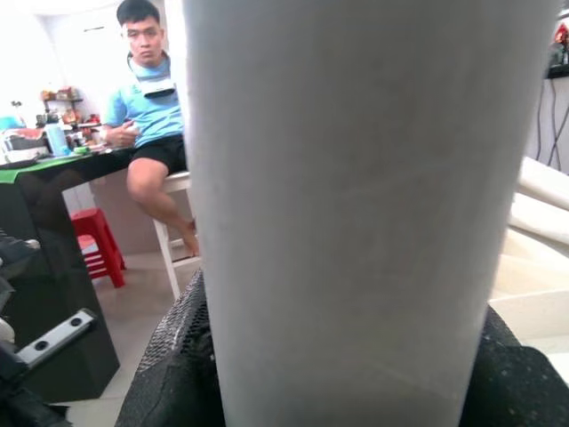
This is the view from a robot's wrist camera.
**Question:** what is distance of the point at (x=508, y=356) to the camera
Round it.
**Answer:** about 0.06 m

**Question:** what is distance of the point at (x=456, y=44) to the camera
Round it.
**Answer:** about 0.04 m

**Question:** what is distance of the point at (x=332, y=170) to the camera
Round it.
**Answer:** about 0.05 m

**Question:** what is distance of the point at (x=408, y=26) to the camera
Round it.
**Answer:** about 0.04 m

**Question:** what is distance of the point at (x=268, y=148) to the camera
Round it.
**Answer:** about 0.05 m

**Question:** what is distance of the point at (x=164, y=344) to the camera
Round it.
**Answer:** about 0.06 m

